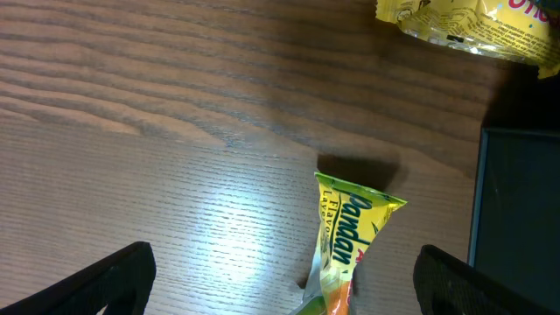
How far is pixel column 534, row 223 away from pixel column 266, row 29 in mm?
205 millimeters.
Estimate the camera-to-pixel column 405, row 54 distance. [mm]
176 millimeters.
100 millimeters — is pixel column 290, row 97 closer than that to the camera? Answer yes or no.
No.
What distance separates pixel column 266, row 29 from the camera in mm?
178 millimeters.
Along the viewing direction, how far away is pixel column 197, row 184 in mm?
200 millimeters.
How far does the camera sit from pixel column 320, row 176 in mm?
182 millimeters.
